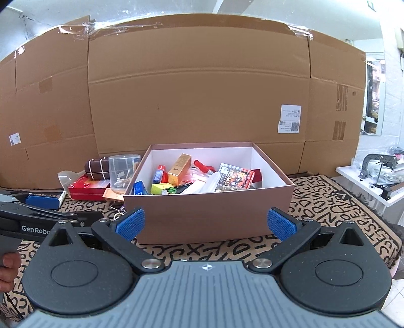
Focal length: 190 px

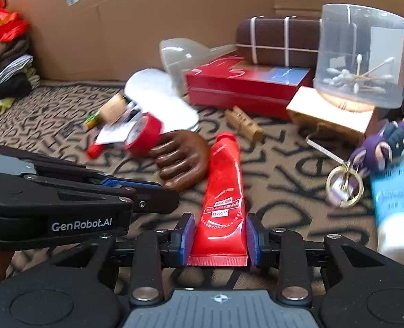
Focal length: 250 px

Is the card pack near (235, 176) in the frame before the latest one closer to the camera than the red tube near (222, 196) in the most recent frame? no
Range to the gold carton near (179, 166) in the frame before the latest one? 429 millimetres
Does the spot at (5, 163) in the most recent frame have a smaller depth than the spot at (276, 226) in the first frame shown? no
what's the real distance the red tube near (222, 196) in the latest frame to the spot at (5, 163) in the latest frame 152 millimetres
